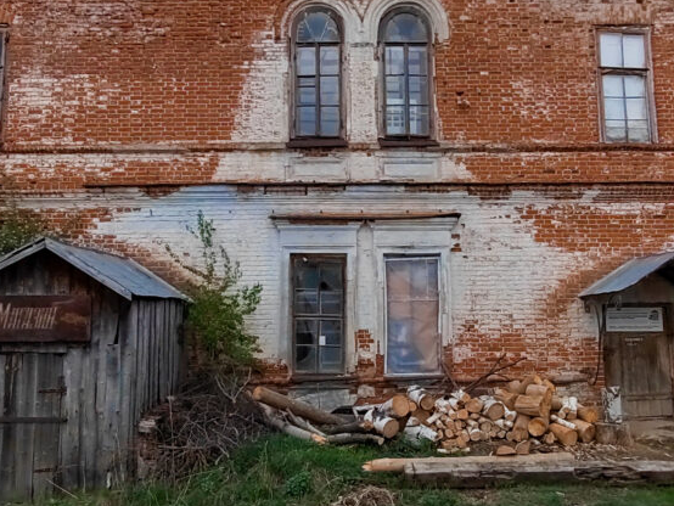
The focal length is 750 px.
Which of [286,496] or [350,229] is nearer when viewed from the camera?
[286,496]

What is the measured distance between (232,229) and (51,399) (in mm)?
3349

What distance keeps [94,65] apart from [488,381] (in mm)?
7179

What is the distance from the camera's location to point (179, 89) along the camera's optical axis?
1074 centimetres

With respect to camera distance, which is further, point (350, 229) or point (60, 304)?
point (350, 229)

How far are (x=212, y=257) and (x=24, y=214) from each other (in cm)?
264

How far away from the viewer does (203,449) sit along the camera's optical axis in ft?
27.2

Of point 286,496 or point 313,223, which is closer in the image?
point 286,496

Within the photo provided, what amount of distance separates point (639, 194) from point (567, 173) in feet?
3.56

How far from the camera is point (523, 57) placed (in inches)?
424

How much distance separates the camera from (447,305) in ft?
34.4

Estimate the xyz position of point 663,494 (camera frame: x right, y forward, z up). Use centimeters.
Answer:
(334, 771, -245)

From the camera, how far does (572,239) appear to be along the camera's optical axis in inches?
416

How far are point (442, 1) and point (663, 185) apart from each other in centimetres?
420

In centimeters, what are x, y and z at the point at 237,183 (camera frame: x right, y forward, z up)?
(-139, 1051, 99)

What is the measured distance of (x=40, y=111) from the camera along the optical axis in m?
10.7

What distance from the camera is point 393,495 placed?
24.0 feet

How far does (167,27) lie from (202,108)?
1.33 m

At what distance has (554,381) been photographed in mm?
10393

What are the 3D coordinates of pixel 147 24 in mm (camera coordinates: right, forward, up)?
(-2762, 10811, 3342)

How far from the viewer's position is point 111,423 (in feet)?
27.1
